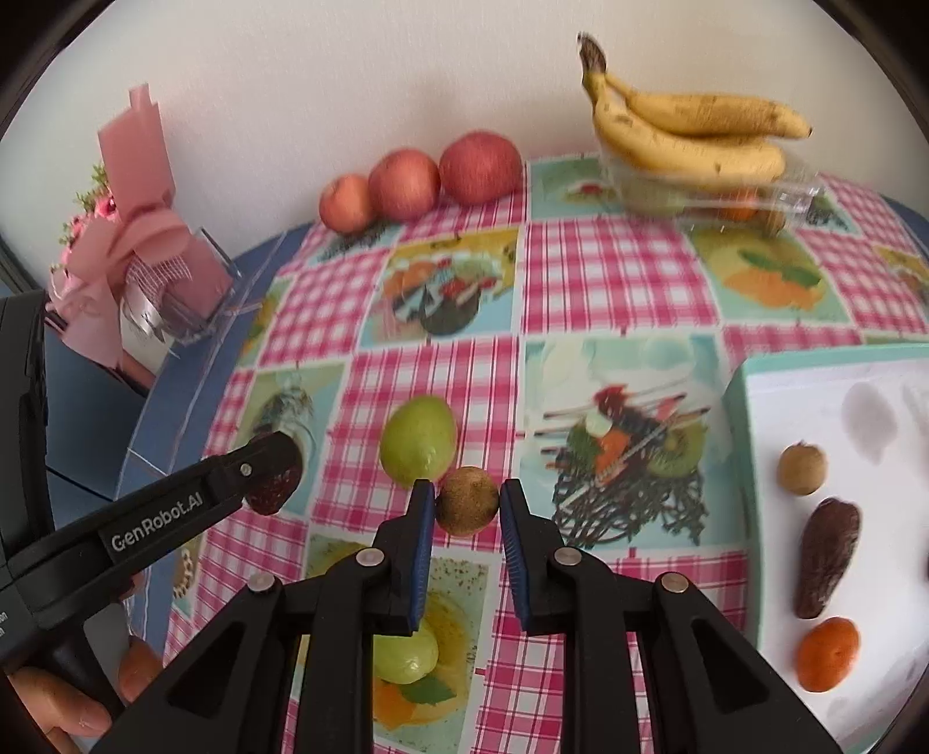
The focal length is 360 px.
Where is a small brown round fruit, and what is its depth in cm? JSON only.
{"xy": [468, 500], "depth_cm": 12.0}
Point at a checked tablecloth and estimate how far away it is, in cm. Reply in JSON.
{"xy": [616, 273], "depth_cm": 20.4}
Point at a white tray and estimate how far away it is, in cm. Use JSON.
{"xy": [741, 406], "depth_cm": 12.5}
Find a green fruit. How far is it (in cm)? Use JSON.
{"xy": [418, 439], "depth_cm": 16.7}
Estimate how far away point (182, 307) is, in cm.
34.3
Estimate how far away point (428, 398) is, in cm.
18.4
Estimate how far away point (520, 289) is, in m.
0.226
